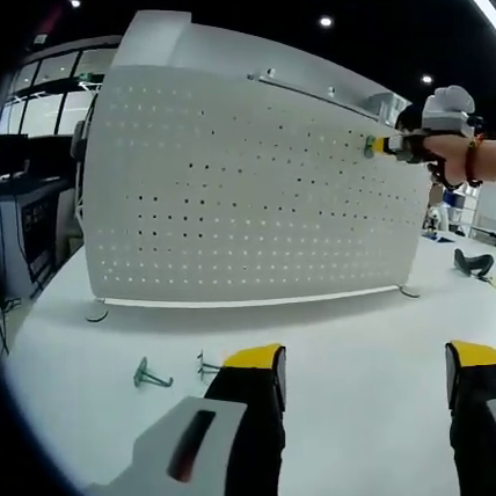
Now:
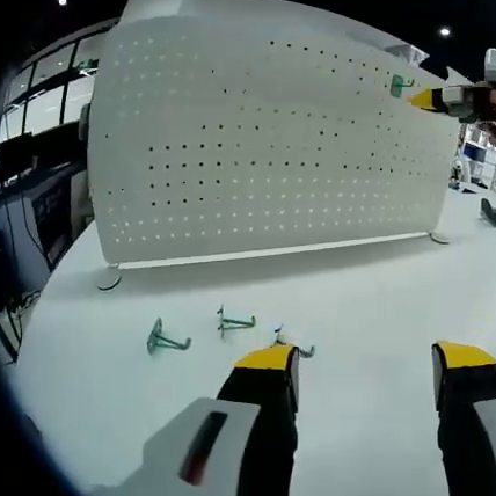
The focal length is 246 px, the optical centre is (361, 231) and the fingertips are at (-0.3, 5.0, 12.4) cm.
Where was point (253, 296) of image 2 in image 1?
[231, 343]
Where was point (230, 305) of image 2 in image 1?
[209, 351]
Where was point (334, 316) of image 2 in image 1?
[307, 366]
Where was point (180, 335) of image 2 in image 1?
[163, 374]
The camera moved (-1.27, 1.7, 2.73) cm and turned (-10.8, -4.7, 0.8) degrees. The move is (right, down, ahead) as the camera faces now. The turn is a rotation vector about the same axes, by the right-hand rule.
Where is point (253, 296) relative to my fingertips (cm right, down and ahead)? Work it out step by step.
In image 1: (231, 343)
Lens distortion: too large to triangulate
Depth by eye ~ 29.1 cm
Right of the camera ~ -14.2 cm
Down from the camera ~ 8.4 cm
Offset = (right, down, depth) - fingertips = (-14.2, 8.4, 29.1) - (-0.3, 5.0, 12.4) = (-13.9, 3.4, 16.7) cm
Would closing now pinch that exact spot? no
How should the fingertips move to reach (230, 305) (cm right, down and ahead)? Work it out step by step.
In image 1: (209, 351)
Lens distortion: too large to triangulate
Depth by eye ~ 26.3 cm
Right of the camera ~ -16.3 cm
Down from the camera ~ 9.1 cm
Offset = (right, down, depth) - fingertips = (-16.3, 9.1, 26.3) - (-0.3, 5.0, 12.4) = (-16.0, 4.1, 13.9) cm
Would closing now pinch that exact spot? no
